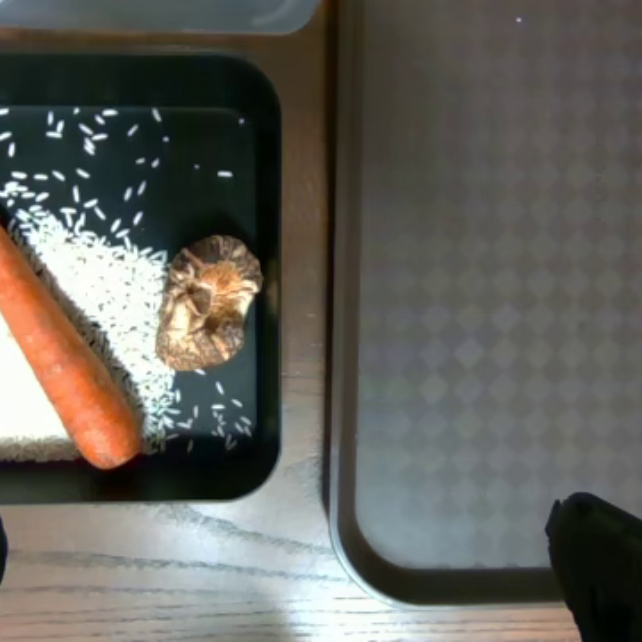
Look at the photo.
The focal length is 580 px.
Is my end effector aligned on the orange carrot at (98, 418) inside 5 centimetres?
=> no
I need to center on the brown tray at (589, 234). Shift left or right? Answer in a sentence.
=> With the gripper as reference, the brown tray at (589, 234) sits to the right.
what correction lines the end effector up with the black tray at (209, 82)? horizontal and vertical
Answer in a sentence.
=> To line the gripper up with the black tray at (209, 82), it should move 3 centimetres to the left and 5 centimetres up.
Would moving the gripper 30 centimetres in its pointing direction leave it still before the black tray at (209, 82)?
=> no
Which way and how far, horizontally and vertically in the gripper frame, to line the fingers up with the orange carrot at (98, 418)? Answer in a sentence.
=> To line the gripper up with the orange carrot at (98, 418) in its own frame, it should move 8 centimetres to the left and 8 centimetres down.
